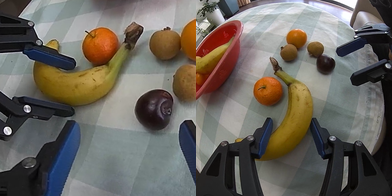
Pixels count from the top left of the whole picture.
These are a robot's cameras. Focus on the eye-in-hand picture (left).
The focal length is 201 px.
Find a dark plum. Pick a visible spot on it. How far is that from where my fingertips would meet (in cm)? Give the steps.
Where the fingertips would meet: at (129, 128), depth ≈ 12.9 cm
Dark plum: at (154, 109), depth ≈ 13.7 cm
Forward = object depth - fingertip depth = 13.7 - 12.9 = 0.8 cm
Right of the fingertips ≈ 1.7 cm
Down from the fingertips ≈ -1.1 cm
Distance = √(forward² + right² + down²) = √(0.8² + 1.7² + (-1.1)²) = 2.2 cm
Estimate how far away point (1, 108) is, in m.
0.144
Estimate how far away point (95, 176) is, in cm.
14.4
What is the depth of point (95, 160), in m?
0.154
